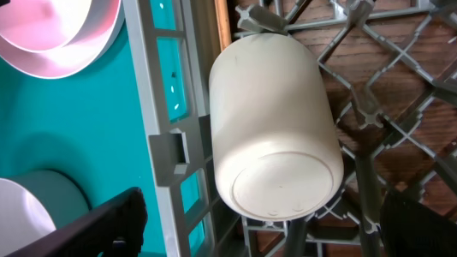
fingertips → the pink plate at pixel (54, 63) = 27 cm
